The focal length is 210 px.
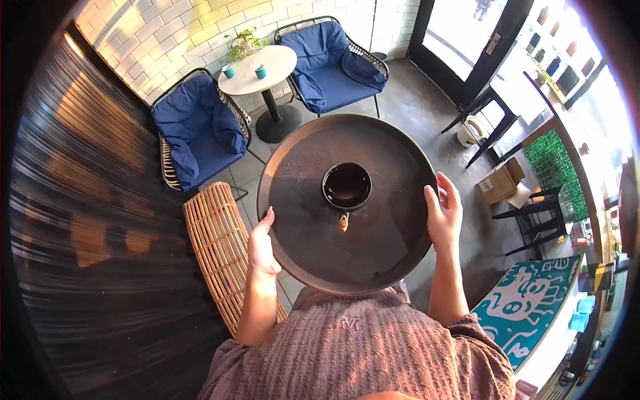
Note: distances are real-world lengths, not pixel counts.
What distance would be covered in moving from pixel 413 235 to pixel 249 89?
4.124 ft

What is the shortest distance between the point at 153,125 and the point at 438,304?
6.204 feet

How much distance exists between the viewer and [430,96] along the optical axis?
1.68 metres

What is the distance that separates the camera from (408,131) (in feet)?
5.53

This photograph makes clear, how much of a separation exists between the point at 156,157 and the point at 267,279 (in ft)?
4.80

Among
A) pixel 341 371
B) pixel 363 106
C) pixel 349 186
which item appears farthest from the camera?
pixel 363 106

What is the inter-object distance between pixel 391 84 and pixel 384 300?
2.07m

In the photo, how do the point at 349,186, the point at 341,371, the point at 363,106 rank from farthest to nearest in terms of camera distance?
the point at 363,106 > the point at 349,186 > the point at 341,371

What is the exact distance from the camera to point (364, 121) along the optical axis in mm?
390

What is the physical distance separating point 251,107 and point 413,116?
156.9 cm

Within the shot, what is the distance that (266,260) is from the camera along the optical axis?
343 millimetres

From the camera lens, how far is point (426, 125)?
65.84 inches

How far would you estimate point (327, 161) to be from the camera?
15.51 inches

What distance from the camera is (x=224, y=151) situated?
121.0cm

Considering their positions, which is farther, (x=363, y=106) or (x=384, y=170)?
(x=363, y=106)

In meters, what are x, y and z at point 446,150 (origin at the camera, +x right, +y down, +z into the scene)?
(1.151, -0.525, 1.615)

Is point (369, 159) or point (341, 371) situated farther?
point (369, 159)

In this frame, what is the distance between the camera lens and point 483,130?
1.53m

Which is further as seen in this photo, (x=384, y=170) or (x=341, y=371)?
(x=384, y=170)

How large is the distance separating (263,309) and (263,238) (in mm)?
138

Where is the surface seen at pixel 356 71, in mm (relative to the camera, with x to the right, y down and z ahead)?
(253, -1014, 1287)

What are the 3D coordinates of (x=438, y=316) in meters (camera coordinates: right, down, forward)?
(0.234, 0.223, 0.324)

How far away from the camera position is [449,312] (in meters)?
0.30
